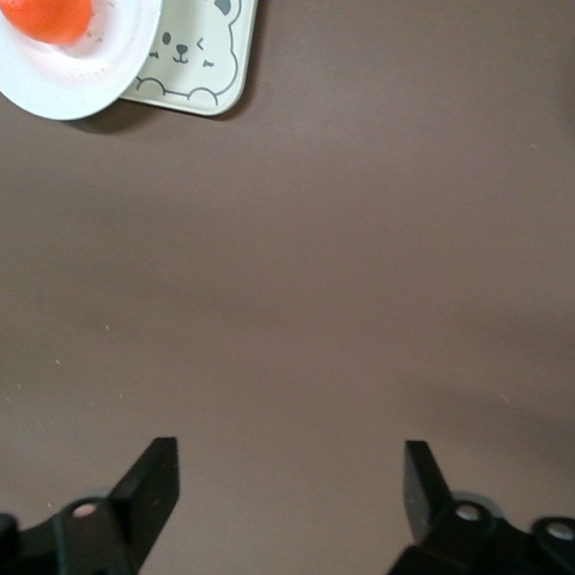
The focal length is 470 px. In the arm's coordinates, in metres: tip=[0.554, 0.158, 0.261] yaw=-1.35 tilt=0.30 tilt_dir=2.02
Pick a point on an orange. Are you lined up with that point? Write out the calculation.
Orange: at (47, 20)
Spot straight below the gripper: (396, 302)
Offset right in the picture ≈ -0.302 m
Offset up in the picture ≈ 0.250 m
Picture right, in the arm's axes = (cos(yaw), sin(yaw)) = (cos(-1.35), sin(-1.35)) = (0.219, -0.976)
Picture up, in the arm's axes = (-sin(yaw), cos(yaw)) = (0.976, 0.219)
Move = offset right × picture right + offset up × picture up = -0.302 × (0.219, -0.976) + 0.250 × (0.976, 0.219) = (0.178, 0.350) m
Goal = tip + move = (0.554, 0.158) + (0.178, 0.350) = (0.732, 0.508) m
Distance to move = √(0.178² + 0.350²) = 0.393 m
Lined up (within 0.02 m)? 0.393 ≥ 0.02, so no
